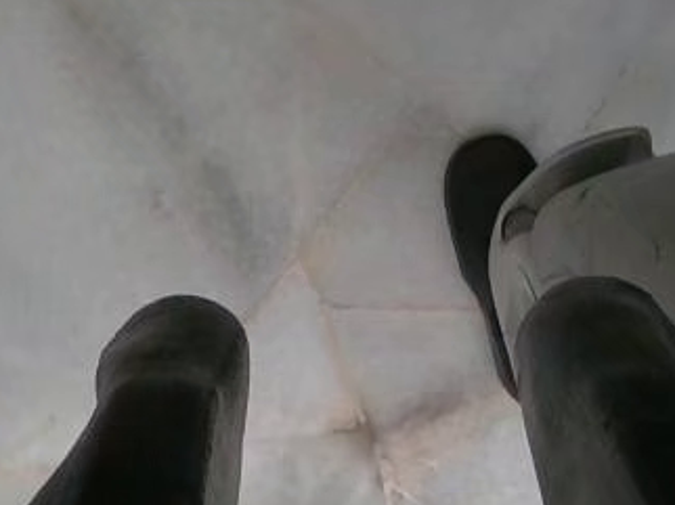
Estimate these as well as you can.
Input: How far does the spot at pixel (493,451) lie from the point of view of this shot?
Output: ~608 mm
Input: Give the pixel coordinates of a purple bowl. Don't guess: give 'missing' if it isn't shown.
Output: missing
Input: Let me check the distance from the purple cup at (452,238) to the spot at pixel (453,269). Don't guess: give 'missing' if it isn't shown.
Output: missing
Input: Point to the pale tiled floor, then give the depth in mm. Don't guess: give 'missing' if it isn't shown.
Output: (22,103), 583 mm
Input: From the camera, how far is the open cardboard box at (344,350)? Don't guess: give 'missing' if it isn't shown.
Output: missing
